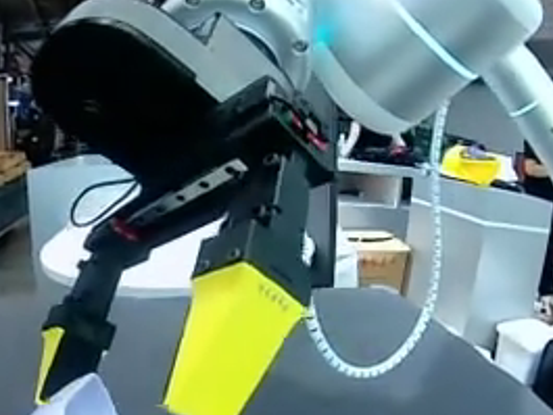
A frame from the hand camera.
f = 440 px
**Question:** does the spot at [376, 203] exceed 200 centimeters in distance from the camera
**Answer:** Yes

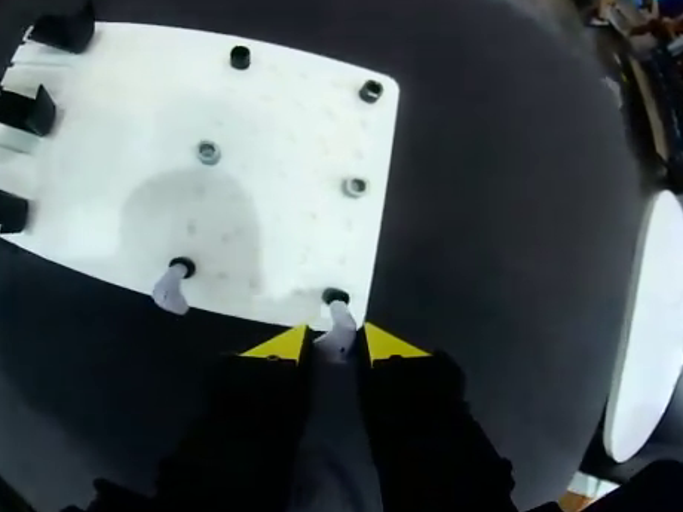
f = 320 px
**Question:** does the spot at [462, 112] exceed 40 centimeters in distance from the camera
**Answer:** No

